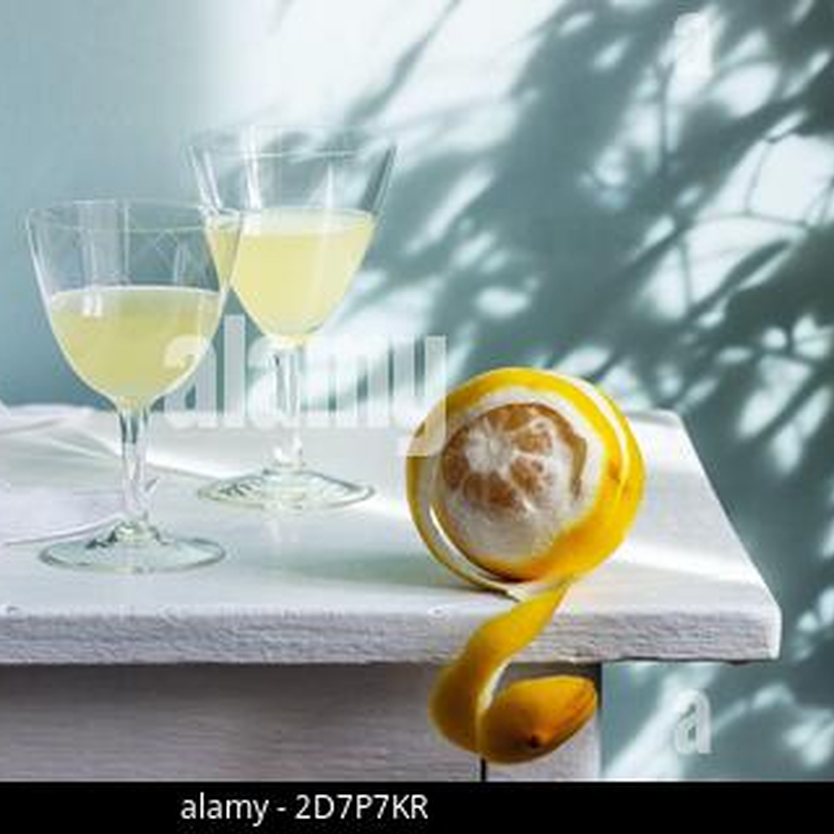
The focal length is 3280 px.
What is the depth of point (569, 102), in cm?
125.3
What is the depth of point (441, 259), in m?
1.269
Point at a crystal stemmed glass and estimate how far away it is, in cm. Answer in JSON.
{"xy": [293, 269], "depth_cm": 107.4}
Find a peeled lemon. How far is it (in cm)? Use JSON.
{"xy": [522, 540], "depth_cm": 93.2}
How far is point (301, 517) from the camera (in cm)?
104.8
